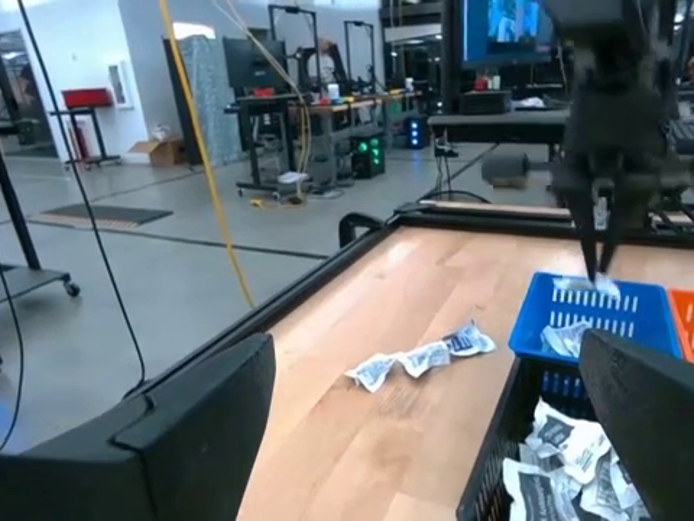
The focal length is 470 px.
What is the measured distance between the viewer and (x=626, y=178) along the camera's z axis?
1.024 feet

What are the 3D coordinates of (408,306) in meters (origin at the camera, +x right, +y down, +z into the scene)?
(0.073, 0.053, 0.544)

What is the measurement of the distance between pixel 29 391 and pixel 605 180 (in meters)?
1.971

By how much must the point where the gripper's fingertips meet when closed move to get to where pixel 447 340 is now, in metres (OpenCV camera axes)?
(0.082, 0.059, 0.350)

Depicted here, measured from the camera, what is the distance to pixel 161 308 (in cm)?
216.6

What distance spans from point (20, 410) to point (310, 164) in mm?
2810

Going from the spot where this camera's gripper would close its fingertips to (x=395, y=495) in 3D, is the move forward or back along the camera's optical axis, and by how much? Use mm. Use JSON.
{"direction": "forward", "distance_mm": 191}

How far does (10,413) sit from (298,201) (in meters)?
2.326

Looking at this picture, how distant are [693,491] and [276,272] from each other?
2.373m

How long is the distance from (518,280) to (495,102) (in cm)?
75.1

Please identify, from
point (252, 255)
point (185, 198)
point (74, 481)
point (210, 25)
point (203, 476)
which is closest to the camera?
point (74, 481)

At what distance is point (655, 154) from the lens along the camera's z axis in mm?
301

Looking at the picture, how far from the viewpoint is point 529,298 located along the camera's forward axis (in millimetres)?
404

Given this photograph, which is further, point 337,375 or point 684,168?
point 337,375

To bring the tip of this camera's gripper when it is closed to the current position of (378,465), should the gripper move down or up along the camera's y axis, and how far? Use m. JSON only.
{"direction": "down", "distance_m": 0.123}

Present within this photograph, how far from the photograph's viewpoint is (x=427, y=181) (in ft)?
12.717

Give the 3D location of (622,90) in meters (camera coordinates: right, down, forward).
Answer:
(0.178, -0.110, 0.289)

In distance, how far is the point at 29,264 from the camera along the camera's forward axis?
2.509m

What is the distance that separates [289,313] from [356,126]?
373.4cm

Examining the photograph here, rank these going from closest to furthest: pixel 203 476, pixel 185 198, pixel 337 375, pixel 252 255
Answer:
pixel 203 476 < pixel 337 375 < pixel 252 255 < pixel 185 198

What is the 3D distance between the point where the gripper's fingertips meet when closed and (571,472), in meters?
0.213

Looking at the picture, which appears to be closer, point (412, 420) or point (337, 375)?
point (412, 420)

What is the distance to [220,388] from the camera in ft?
0.264

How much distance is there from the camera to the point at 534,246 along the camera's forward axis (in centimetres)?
68.7

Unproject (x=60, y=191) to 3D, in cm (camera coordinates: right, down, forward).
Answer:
(-250.3, -60.1, 426.9)

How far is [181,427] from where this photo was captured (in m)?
0.069

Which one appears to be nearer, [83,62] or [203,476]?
[203,476]
